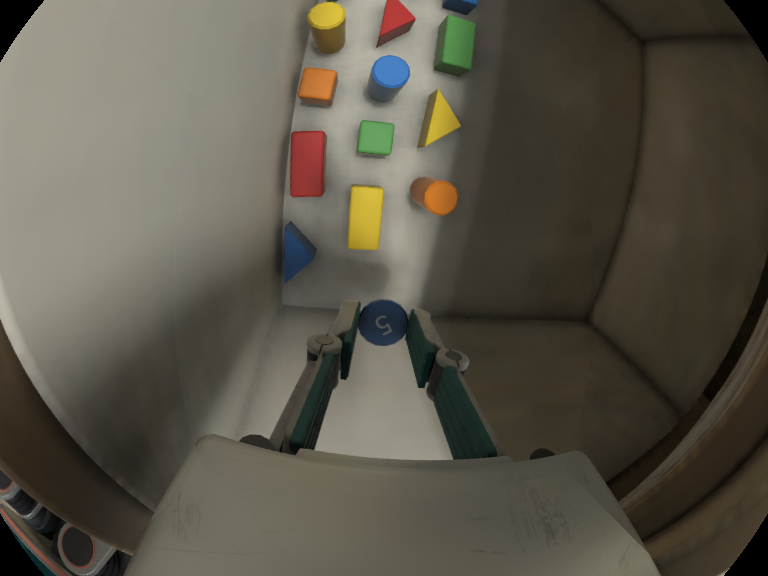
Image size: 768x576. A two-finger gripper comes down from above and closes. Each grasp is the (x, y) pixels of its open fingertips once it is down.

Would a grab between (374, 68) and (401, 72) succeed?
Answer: No

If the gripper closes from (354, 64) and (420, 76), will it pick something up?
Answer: Yes

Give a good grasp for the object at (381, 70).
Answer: [[358, 71], [412, 93]]

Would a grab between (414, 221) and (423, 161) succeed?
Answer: Yes

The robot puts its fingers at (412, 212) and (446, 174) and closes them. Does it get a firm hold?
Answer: Yes

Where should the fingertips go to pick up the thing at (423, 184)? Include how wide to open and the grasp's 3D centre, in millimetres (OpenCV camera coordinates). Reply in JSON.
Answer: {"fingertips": [[420, 218], [440, 169]], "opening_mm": 50, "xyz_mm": [43, -86, 234]}

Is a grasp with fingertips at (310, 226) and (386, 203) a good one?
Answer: No

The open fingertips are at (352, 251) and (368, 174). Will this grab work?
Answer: Yes

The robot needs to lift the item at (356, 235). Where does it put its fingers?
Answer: [[337, 213], [390, 215]]

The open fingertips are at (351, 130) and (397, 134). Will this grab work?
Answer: Yes

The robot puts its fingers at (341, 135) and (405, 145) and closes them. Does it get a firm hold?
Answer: Yes

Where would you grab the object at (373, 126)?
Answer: [[346, 137], [400, 143]]

